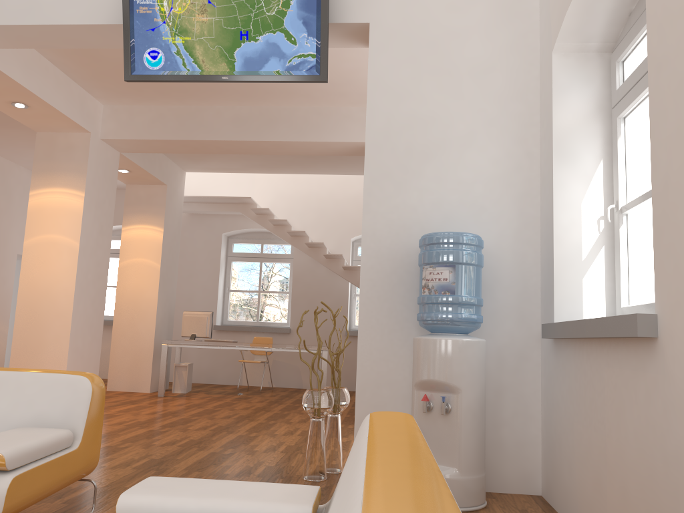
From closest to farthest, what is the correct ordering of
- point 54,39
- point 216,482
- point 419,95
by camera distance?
1. point 216,482
2. point 419,95
3. point 54,39

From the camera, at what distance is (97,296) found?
6.77 meters

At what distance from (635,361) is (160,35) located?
3.46 meters

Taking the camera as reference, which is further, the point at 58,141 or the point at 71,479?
the point at 58,141

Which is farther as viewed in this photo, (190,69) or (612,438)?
(190,69)

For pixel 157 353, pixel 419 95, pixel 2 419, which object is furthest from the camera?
pixel 157 353

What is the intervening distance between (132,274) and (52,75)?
3459mm

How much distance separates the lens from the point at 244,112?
21.7 feet

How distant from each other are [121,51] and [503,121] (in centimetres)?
359

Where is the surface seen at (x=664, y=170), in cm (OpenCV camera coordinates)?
(109, -29, 201)

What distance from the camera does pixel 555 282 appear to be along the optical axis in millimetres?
3363

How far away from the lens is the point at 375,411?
3.64 m

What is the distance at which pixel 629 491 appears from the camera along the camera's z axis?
87.4 inches

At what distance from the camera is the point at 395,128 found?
3887 millimetres

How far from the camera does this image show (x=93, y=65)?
18.8 feet

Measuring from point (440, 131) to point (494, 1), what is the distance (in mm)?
969

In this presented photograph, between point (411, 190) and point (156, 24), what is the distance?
6.68 feet

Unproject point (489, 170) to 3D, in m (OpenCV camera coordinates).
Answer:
(0.95, -0.55, 3.79)

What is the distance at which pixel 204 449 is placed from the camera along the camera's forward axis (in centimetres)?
443

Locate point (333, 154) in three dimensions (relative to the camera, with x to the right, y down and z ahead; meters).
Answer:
(-0.10, -1.19, 6.92)

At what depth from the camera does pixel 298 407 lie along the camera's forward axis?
24.2 feet

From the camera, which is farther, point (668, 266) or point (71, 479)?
point (71, 479)

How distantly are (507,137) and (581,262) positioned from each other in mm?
962
